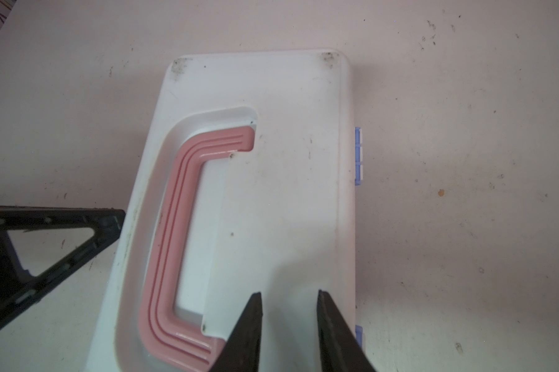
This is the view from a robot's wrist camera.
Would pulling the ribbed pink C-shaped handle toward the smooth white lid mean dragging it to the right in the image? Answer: yes
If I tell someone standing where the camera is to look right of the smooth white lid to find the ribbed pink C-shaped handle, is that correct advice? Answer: no
